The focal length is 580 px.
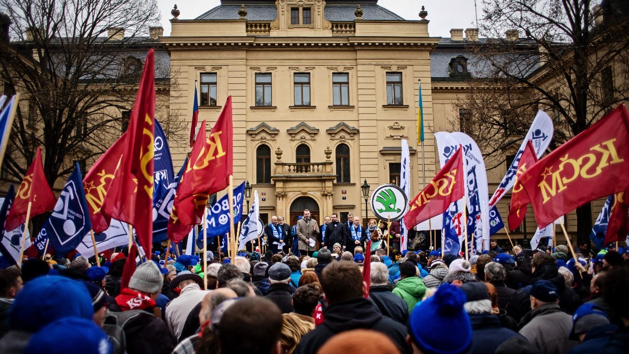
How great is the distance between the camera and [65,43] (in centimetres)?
2797

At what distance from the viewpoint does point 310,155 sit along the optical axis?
33.3 m

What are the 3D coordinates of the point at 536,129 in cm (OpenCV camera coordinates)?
(512, -109, 1344)

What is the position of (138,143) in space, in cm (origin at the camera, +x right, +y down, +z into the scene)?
(-184, -35, 611)

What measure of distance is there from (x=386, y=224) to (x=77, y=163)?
36.6 ft

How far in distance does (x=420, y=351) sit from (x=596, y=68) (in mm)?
20494

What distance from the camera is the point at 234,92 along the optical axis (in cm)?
3334

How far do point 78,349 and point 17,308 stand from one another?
75 cm

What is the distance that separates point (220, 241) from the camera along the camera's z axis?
65.9 ft

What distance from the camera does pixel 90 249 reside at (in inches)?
427

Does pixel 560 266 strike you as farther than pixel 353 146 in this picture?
No

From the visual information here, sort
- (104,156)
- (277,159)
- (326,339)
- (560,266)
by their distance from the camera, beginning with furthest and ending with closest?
(277,159) > (104,156) > (560,266) > (326,339)

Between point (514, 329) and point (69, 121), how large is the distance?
22413 mm

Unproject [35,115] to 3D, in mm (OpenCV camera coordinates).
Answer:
(-12999, -2862, 27172)

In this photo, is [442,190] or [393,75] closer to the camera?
[442,190]

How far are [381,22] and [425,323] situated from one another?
32.9 metres

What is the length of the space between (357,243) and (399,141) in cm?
1839

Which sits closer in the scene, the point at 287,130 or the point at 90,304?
the point at 90,304

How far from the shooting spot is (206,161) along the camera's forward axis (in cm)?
810

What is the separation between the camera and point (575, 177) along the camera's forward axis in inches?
296

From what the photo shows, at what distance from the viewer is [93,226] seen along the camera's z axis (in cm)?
998

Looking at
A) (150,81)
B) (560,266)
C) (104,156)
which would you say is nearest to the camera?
(150,81)

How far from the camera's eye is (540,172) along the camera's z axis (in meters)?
7.91
